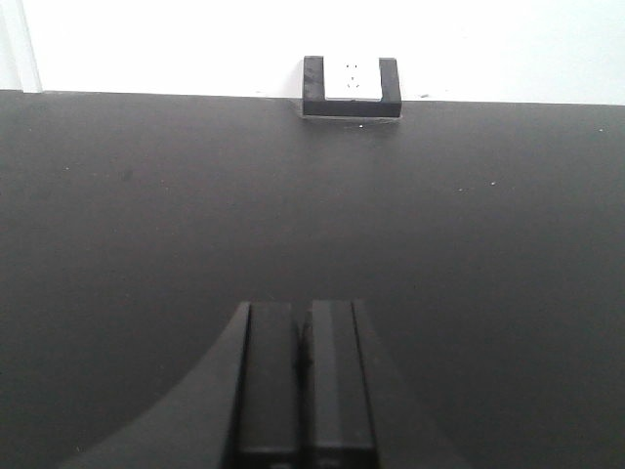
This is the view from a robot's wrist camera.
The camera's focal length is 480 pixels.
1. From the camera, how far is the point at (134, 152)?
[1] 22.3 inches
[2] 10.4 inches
[1] 22.3 inches
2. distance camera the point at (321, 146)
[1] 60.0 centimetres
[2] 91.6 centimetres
[1] 60.0 centimetres
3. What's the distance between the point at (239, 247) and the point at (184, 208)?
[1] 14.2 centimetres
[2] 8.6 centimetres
[2] 8.6 centimetres
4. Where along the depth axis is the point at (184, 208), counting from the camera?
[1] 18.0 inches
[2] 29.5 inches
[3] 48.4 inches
[1] 18.0 inches
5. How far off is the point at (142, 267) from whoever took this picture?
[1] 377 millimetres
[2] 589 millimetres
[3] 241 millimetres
[1] 377 millimetres
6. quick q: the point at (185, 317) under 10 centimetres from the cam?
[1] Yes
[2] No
[2] No
